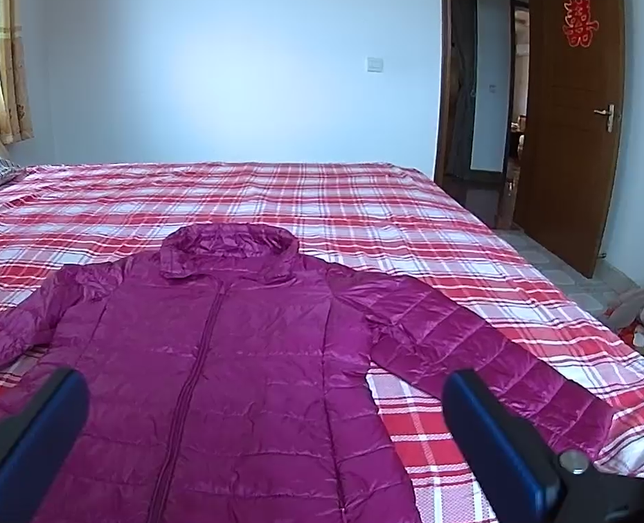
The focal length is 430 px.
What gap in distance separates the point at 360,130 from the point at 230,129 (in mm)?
761

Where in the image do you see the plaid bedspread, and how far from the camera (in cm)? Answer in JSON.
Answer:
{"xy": [344, 202], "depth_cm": 113.1}

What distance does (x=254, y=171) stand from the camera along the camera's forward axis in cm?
147.0

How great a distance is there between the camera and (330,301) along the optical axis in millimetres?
602

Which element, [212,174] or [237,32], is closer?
[212,174]

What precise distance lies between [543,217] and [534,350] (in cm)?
240.4

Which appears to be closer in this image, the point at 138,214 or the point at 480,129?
the point at 138,214

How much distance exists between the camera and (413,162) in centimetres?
258.2

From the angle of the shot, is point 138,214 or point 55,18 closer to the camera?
point 138,214

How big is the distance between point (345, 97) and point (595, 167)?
1526 mm

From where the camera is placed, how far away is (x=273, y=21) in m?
2.16

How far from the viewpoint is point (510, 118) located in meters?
3.91

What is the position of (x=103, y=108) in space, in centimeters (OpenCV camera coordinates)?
(-126.3, -91.0, 217.5)

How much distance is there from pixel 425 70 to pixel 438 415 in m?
2.40

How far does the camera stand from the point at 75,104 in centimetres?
213.3

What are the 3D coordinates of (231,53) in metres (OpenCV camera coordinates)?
(-0.482, -1.180, 2.192)

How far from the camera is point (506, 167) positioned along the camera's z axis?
159.31 inches

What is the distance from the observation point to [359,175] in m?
1.46
